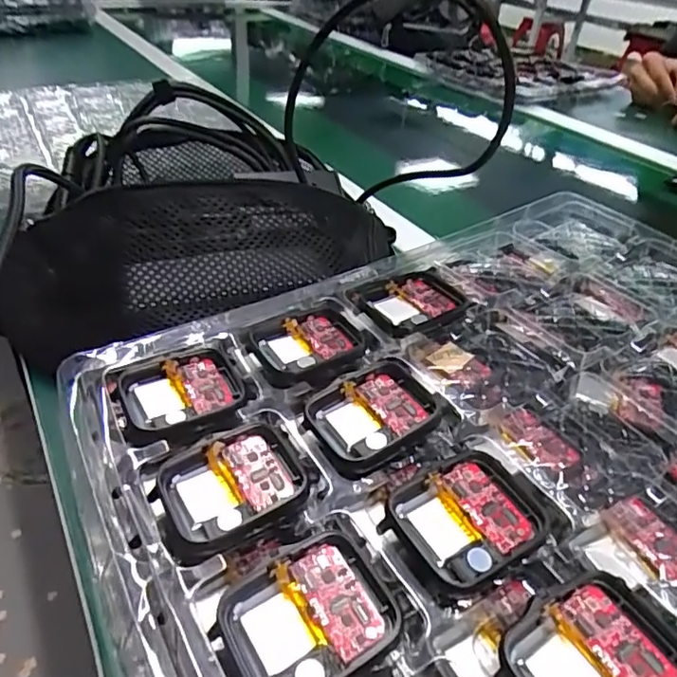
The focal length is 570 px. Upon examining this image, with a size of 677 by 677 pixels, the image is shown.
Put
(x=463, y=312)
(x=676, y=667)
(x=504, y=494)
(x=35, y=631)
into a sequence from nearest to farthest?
(x=676, y=667) → (x=504, y=494) → (x=463, y=312) → (x=35, y=631)

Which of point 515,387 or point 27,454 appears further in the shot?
point 27,454

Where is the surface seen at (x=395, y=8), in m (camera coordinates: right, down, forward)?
(0.121, -0.698, 1.214)

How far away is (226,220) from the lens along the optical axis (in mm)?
336

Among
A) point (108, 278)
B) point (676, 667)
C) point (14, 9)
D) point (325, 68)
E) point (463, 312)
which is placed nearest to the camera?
point (676, 667)

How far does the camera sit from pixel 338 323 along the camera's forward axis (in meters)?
0.261

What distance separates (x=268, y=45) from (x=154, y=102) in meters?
1.207

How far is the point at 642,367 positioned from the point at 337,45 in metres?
1.251

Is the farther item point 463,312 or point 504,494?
point 463,312

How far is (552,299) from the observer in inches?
11.03

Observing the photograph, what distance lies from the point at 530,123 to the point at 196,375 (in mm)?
875

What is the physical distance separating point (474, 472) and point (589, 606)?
5.0 centimetres

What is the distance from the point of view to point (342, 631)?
15.3cm

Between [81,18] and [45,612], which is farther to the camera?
[81,18]

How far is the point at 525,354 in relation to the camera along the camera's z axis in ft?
0.812

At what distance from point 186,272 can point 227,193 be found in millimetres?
51

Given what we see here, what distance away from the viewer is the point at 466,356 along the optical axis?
0.830 feet

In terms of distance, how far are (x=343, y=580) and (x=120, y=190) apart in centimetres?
25.6

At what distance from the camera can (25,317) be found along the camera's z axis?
0.383 metres

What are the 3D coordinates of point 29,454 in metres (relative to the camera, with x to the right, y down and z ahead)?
(-0.664, 0.250, 1.237)

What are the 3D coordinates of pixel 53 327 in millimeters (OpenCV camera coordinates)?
(-184, -7, 372)

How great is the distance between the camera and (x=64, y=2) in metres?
1.071

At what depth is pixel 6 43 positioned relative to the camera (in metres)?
1.037
